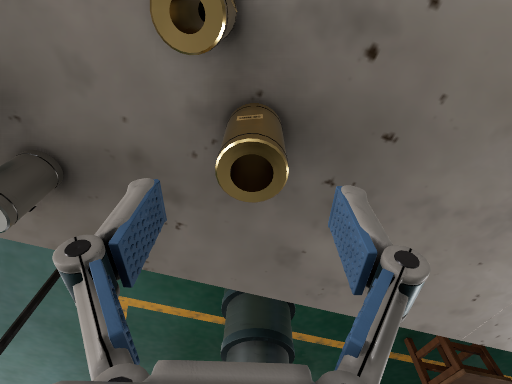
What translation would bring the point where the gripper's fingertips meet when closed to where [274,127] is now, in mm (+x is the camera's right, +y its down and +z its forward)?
(16, -50, 48)

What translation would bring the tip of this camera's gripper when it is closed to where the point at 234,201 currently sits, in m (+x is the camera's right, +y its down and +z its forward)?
(-0.016, 0.001, 0.129)

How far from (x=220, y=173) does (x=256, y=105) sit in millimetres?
70

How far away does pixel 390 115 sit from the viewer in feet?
0.713

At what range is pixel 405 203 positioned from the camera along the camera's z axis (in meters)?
0.263

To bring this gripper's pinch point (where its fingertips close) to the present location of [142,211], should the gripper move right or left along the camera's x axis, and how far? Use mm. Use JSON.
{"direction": "left", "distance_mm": 42}

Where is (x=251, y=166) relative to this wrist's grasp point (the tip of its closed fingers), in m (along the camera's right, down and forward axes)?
(0.001, -0.026, 0.066)

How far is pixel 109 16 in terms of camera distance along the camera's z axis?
0.184 meters

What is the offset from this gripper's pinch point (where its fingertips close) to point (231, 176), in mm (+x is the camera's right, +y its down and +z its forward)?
(-11, -17, 35)

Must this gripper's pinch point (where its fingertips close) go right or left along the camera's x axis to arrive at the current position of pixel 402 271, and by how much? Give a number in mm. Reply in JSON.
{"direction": "right", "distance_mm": 51}

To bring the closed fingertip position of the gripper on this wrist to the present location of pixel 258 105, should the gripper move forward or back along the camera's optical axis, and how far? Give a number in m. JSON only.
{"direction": "forward", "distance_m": 0.072}

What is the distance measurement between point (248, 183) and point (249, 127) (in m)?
0.036

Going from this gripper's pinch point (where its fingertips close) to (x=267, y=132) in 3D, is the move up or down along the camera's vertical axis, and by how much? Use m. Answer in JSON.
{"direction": "up", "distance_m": 0.044}

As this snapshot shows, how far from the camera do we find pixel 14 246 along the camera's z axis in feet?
4.683

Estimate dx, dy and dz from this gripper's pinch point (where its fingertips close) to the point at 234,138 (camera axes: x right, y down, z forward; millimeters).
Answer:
(-8, -39, 27)

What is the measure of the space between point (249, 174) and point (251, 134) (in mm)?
37

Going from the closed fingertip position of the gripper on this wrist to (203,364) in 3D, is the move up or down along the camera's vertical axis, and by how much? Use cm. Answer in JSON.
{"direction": "down", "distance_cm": 2.7}

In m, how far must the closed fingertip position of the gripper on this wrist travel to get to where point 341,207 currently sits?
0.044

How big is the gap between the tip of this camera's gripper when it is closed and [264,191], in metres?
0.040

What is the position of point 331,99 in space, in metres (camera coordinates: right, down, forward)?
(0.057, -0.069, 0.211)
